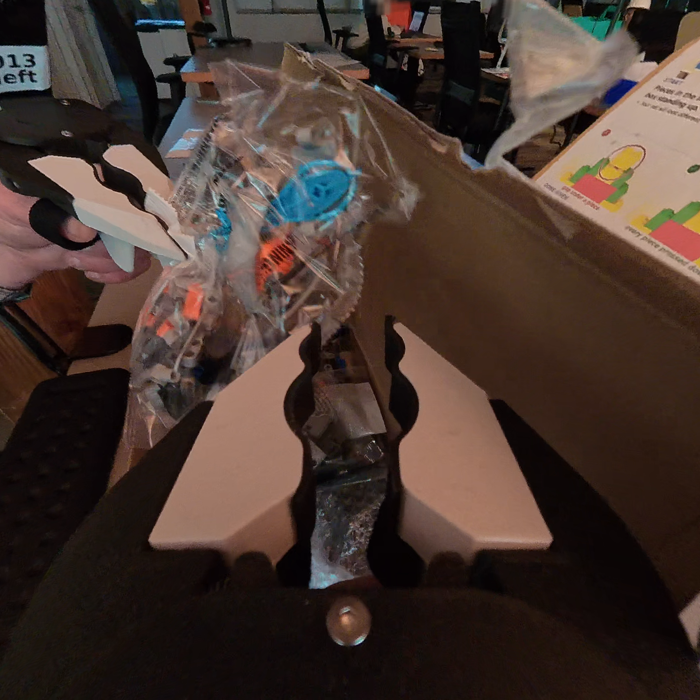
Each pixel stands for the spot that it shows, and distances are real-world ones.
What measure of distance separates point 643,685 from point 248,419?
0.255 ft

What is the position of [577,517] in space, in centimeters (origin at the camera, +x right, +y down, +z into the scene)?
(4.1, 3.0, 6.5)

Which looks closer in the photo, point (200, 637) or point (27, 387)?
point (200, 637)

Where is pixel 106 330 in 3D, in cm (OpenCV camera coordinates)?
(-32.5, -2.5, 50.4)

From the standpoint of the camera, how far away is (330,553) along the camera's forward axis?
0.892 ft

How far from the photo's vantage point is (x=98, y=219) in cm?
21.8

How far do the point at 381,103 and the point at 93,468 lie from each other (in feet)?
1.231

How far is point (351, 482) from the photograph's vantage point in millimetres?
300

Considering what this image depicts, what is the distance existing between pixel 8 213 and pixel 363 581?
1.129 feet

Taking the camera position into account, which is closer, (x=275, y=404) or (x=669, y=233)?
(x=275, y=404)

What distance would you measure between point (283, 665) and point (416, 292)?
0.216m

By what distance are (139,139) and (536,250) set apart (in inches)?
10.92

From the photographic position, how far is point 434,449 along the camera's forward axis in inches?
3.12

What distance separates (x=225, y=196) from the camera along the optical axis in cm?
17.7

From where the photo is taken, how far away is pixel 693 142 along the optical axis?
0.255 m

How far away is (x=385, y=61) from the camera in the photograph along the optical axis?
3.877 meters

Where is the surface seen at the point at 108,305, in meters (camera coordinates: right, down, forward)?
(-0.353, -0.064, 0.554)

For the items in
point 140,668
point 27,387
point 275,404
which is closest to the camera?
point 140,668

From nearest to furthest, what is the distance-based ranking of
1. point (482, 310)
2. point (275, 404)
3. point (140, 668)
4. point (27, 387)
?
point (140, 668), point (275, 404), point (482, 310), point (27, 387)

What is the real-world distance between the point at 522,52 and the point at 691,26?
85.82 inches

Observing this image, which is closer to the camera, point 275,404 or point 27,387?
point 275,404

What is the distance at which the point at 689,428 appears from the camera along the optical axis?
3.41 inches

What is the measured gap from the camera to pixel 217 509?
67 millimetres
